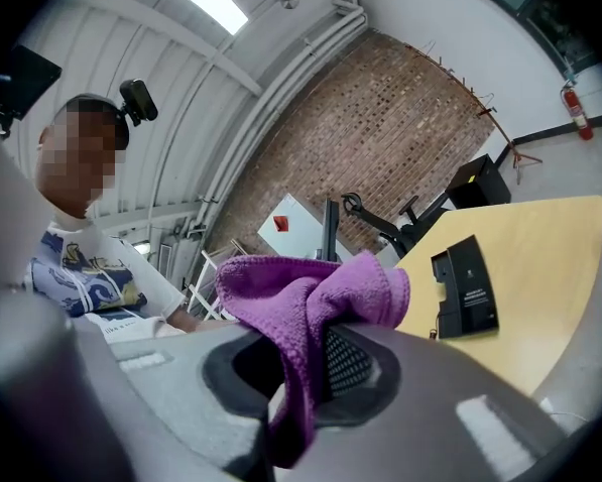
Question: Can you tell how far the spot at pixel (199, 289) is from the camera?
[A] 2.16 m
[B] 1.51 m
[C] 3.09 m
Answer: A

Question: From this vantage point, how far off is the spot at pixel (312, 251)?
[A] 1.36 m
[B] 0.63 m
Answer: A

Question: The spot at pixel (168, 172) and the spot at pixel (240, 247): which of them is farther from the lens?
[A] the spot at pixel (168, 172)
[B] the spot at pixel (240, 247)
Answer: B

